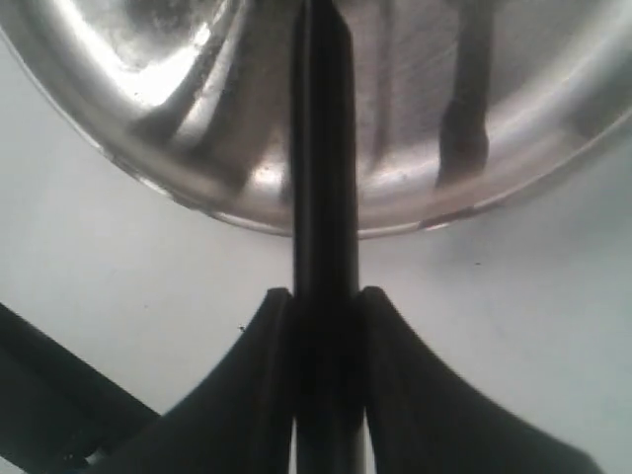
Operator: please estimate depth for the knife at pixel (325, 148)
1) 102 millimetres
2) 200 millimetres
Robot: 1) 102 millimetres
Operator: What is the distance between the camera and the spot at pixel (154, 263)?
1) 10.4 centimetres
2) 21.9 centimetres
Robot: 2) 21.9 centimetres
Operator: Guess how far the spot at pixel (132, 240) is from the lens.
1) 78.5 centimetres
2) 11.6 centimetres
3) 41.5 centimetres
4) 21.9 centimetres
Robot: 4) 21.9 centimetres
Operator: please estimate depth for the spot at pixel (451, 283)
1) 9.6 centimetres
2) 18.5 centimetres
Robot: 2) 18.5 centimetres
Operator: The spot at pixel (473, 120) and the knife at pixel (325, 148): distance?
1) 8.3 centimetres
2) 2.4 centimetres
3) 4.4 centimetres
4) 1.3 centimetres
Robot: 1) 8.3 centimetres
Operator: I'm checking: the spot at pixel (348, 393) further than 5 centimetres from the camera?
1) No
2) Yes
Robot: 2) Yes
